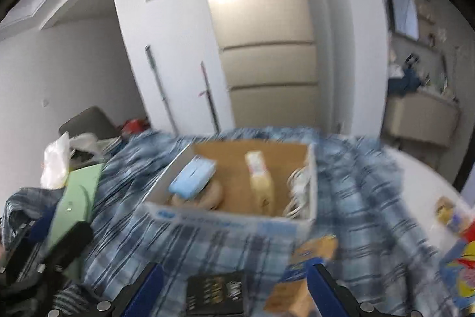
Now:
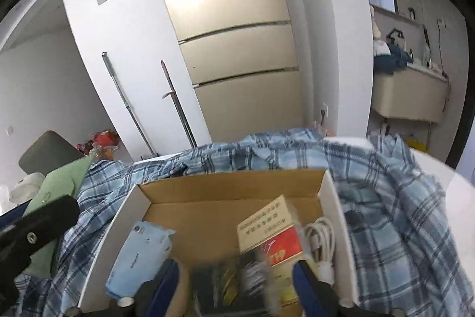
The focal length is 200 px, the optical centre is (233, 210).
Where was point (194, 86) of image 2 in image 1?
[228, 89]
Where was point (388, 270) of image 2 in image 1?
[346, 200]
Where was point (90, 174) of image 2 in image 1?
[147, 138]
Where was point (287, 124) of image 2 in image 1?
hidden
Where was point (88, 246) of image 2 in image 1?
[145, 180]
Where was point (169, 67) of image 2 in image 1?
[207, 68]
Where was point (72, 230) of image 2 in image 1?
[131, 169]
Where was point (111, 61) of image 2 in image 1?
[154, 54]
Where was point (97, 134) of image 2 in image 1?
[128, 121]
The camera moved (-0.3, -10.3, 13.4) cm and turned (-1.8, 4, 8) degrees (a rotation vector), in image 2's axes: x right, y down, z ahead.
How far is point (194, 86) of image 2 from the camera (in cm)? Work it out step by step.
Match in image 1: (228, 89)
Lens distortion: too large to triangulate
Estimated depth ≈ 83.0 cm
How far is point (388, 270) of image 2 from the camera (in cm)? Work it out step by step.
Match in image 1: (346, 200)
Lens distortion: too large to triangulate
Estimated depth ≈ 14.3 cm
